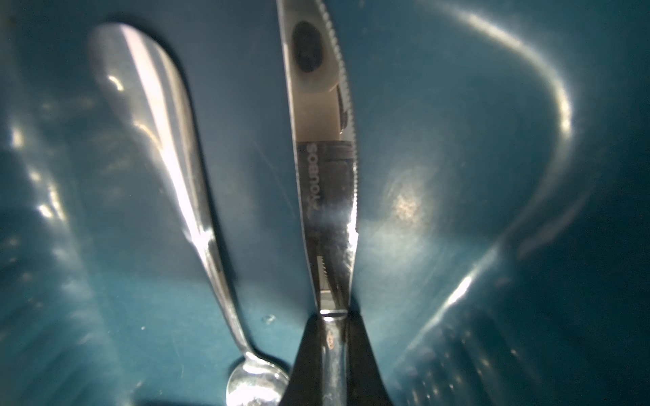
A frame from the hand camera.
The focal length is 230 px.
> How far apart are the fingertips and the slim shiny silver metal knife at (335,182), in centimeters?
6.5cm.
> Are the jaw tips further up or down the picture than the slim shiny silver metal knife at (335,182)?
Down.
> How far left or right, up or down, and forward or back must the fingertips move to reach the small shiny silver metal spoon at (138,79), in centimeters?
Left: 3.8cm / up: 8.7cm / back: 0.8cm.
